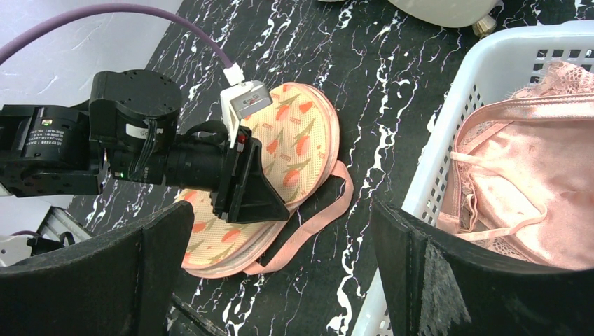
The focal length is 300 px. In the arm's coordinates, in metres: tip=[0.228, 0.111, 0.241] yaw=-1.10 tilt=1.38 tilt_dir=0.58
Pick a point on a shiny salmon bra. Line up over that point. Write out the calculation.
Shiny salmon bra: pixel (532, 175)
Spot straight below the gripper: (390, 269)
Gap right in the picture ~ 0.134 m
Gap up in the picture ~ 0.045 m
Picture right, in the arm's axes = (cos(yaw), sin(yaw)) = (cos(-1.10), sin(-1.10)) = (0.454, -0.891)
Picture up, in the arm's axes = (-sin(yaw), cos(yaw)) = (0.891, 0.454)
Move = gap right * picture right + gap up * picture up = 0.134 * (0.454, -0.891) + 0.045 * (0.891, 0.454) = (0.101, -0.099) m
Goal = tip + move = (0.228, 0.111) + (0.101, -0.099) = (0.329, 0.012) m
Length of the move = sqrt(0.101**2 + (-0.099)**2) = 0.141 m
Lined up already (within 0.02 m)? 0.141 >= 0.02, so no
